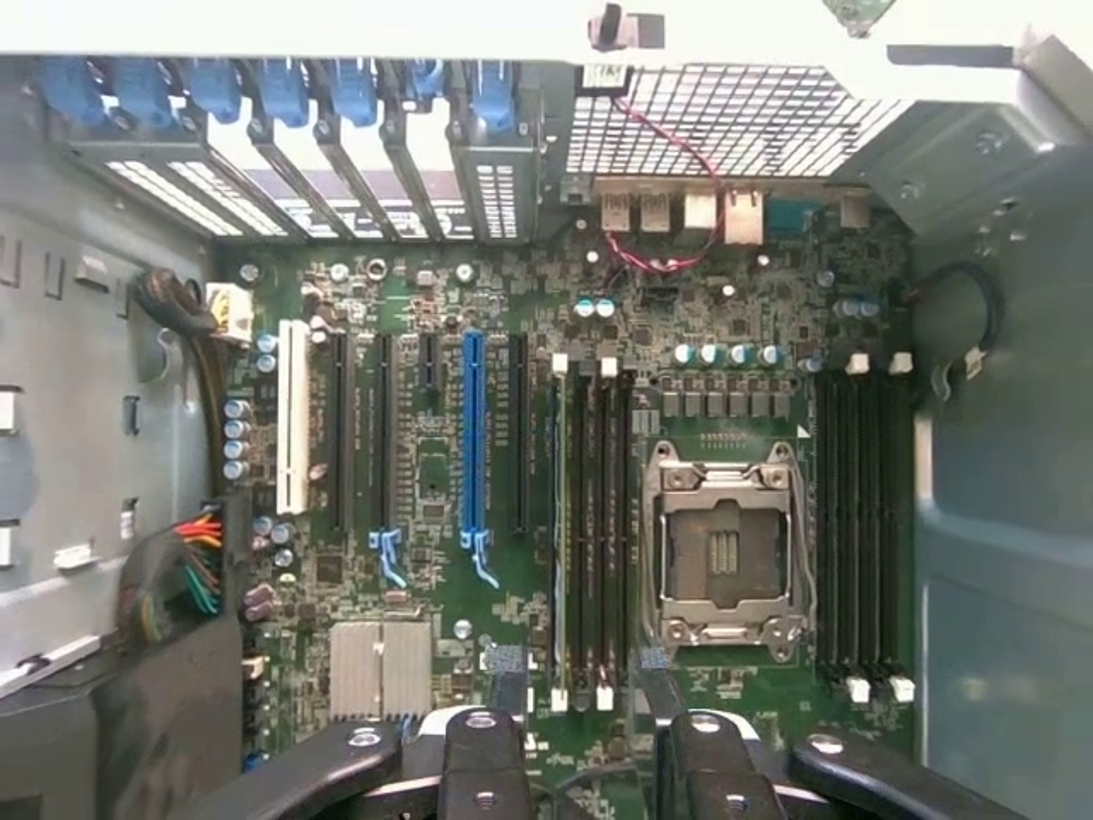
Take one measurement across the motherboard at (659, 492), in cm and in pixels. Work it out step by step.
Actual span ~ 30.7 cm
Opposite edges: (256, 520), (905, 476)
Span in pixels = sqrt((905 - 256)**2 + (520 - 476)**2) = 650 px
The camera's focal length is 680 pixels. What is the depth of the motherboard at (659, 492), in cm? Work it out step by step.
Depth = focal length * actual span / span in pixels = 680 * 30.7 / 650 = 32.1 cm
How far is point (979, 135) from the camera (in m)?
0.21
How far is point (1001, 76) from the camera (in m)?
0.19
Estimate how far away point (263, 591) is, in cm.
30.9
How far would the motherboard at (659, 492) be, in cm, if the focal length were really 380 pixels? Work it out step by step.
Depth = focal length * actual span / span in pixels = 380 * 30.7 / 650 = 17.9 cm
